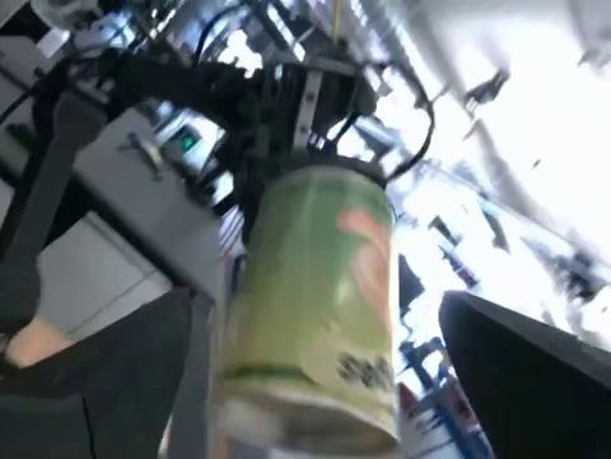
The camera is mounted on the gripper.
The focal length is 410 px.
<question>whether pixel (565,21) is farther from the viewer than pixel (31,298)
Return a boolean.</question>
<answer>True</answer>
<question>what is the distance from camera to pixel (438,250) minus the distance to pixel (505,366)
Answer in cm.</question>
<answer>Approx. 407 centimetres.</answer>
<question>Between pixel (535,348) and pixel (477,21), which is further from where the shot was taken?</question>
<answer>Pixel (477,21).</answer>
